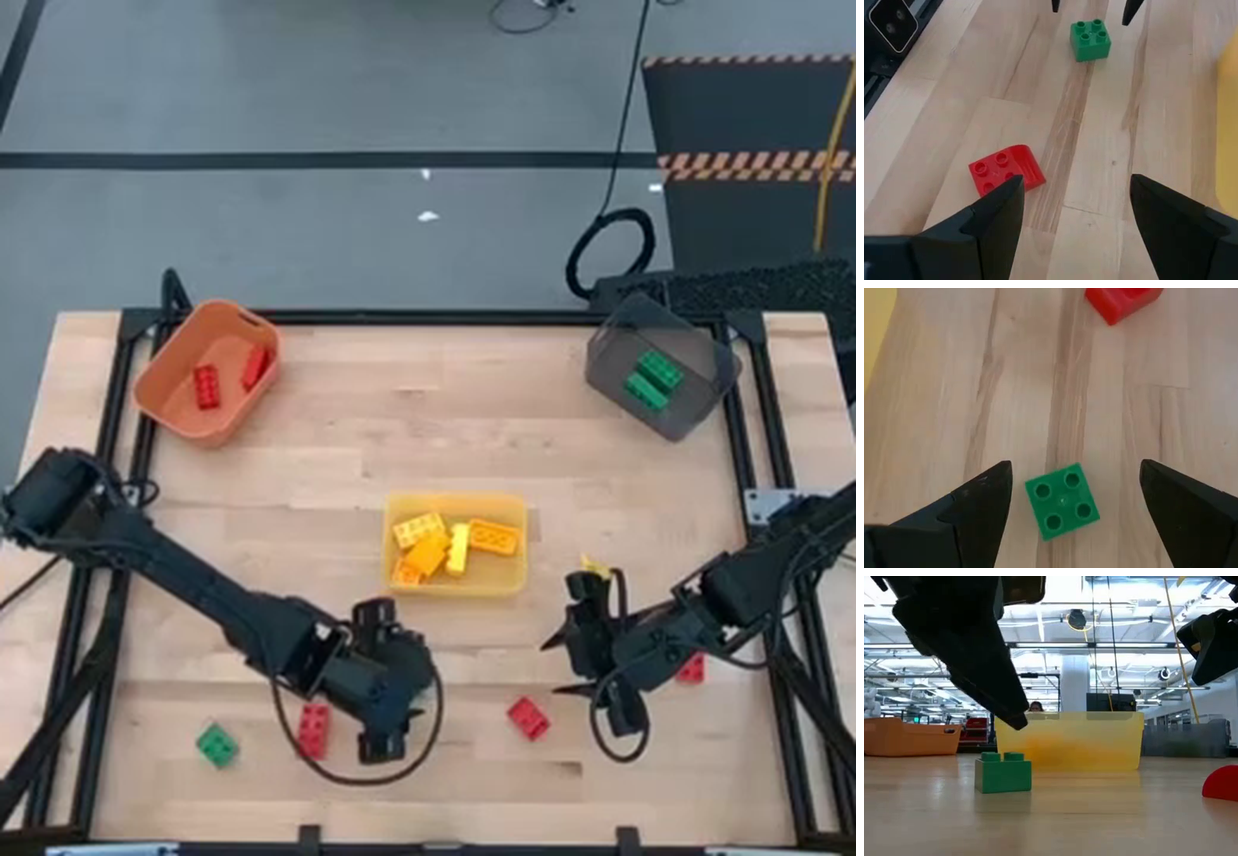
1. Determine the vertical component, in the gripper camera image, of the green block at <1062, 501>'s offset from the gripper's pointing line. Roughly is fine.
down 2 centimetres
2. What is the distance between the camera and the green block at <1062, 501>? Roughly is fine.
12 centimetres
